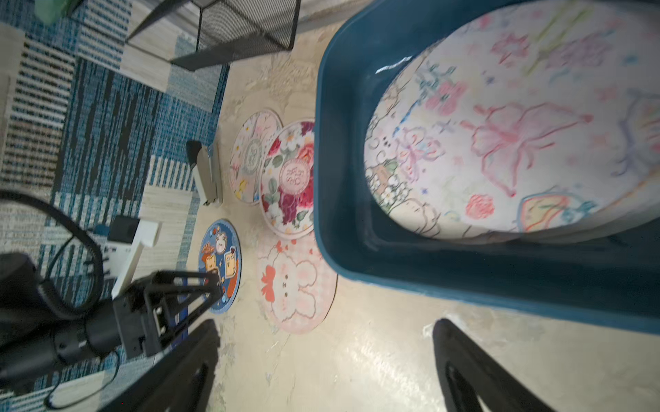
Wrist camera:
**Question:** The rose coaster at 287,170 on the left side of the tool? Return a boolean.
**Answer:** true

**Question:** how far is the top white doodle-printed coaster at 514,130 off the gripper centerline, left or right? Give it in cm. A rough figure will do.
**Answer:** right: 14 centimetres

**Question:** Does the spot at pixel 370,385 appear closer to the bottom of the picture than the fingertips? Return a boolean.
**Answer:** true

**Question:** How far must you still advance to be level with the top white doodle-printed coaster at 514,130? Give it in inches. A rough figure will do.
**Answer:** 5 inches

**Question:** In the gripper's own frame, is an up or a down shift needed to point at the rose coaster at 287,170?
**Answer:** down

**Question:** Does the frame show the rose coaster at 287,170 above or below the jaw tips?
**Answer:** above

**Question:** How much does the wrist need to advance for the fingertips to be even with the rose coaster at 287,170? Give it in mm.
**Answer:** 310 millimetres

